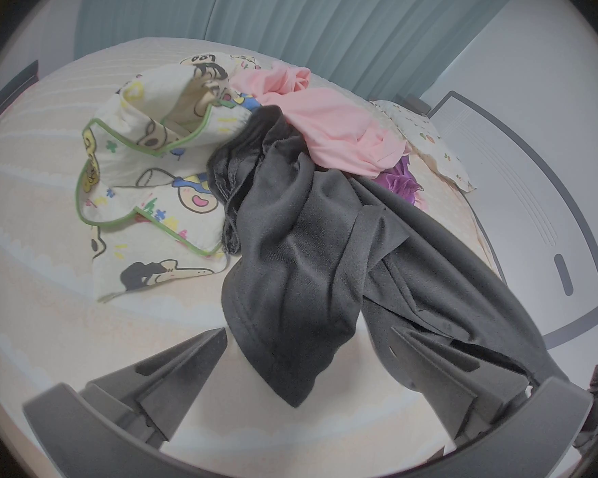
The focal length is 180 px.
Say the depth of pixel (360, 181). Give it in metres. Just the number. 0.167
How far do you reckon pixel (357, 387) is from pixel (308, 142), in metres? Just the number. 0.205
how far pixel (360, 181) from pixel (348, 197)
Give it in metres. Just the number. 0.038
